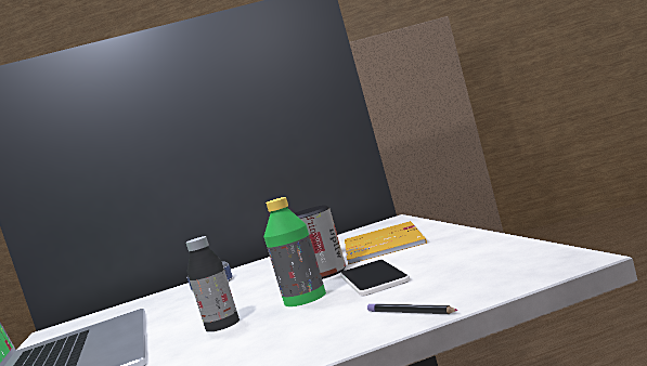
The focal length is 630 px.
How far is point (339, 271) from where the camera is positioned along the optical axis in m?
1.013

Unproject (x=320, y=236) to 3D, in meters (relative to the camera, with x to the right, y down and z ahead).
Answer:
(-0.005, 0.086, 1.000)

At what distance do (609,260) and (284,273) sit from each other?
0.417 meters

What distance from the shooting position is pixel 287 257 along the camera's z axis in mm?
880

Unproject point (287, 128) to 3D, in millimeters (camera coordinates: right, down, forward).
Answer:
(-82, -125, 1436)

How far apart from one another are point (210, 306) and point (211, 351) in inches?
3.77

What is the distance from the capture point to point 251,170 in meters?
1.419

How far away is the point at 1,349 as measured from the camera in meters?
0.997

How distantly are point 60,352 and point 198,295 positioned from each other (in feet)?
0.893

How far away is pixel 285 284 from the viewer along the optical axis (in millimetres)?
888

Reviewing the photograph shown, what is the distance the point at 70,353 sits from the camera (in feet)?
3.050

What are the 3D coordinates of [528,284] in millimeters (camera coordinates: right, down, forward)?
(230, 114, 707)

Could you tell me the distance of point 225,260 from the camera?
4.621 feet

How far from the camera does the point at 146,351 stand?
861mm

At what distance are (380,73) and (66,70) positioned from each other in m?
1.705

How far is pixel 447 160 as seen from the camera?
113.67 inches
